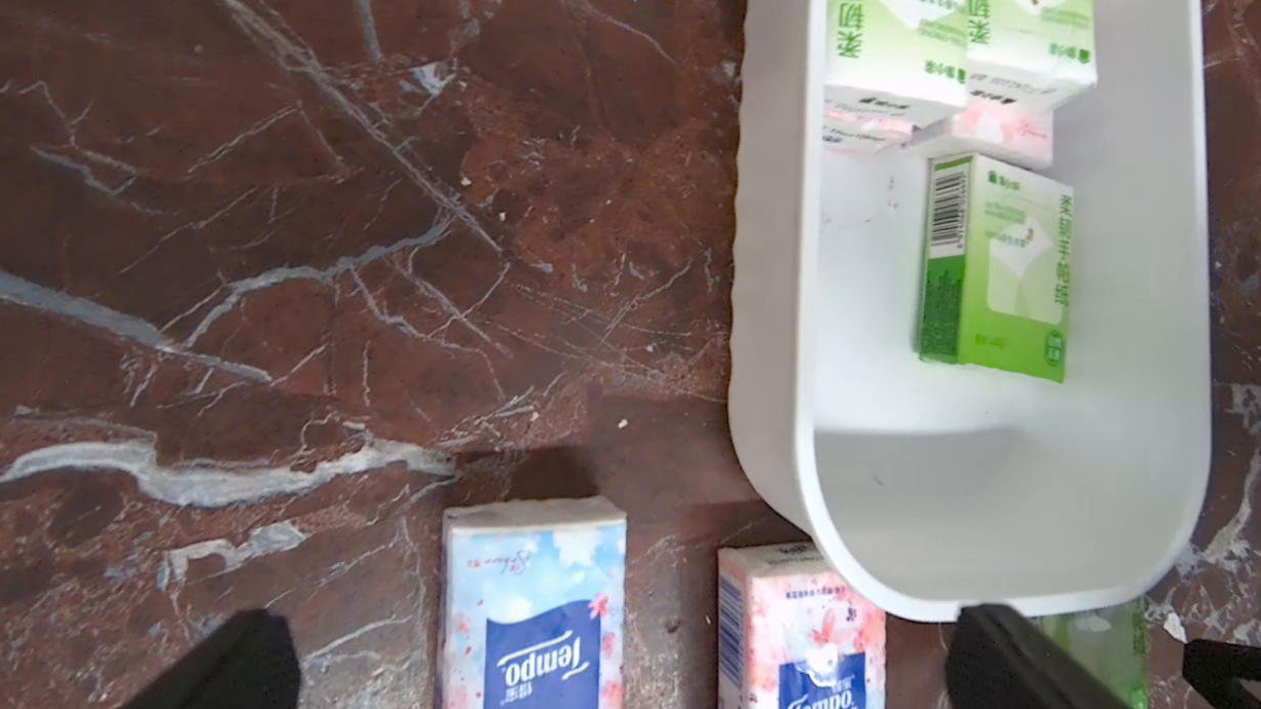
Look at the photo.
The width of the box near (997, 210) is 56 mm.
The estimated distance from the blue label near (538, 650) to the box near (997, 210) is 209 mm.
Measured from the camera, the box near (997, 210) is 254 mm away.
